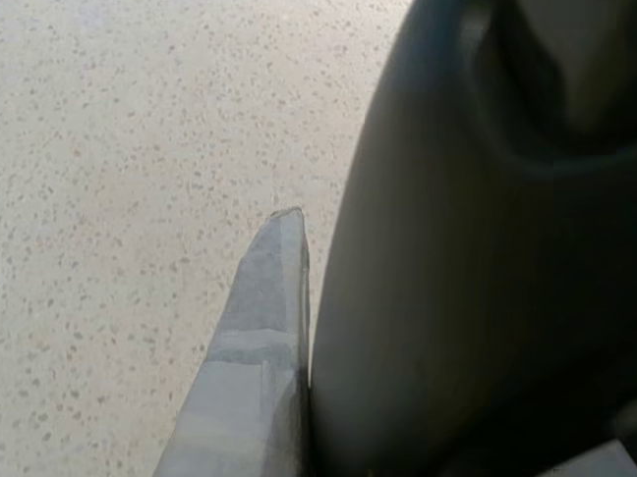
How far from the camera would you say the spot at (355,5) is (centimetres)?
About 43.4 cm.
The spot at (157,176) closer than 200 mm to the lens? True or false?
False.
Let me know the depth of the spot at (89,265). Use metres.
About 0.325 m.
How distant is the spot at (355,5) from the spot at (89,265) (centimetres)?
About 24.7 cm.
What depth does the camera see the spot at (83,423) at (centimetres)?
About 27.6 cm.
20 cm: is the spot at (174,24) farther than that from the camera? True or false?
True.
